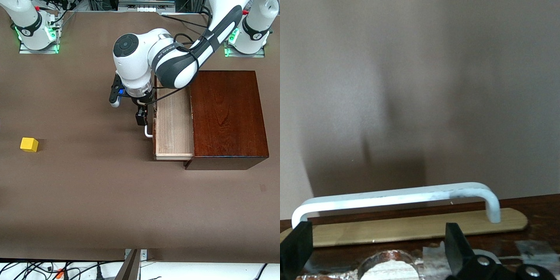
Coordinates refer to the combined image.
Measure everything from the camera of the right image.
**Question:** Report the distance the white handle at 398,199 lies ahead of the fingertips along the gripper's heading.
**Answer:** 1.2 cm

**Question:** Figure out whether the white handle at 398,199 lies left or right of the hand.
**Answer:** right

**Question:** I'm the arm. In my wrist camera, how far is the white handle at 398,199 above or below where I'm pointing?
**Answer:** up by 1.8 cm

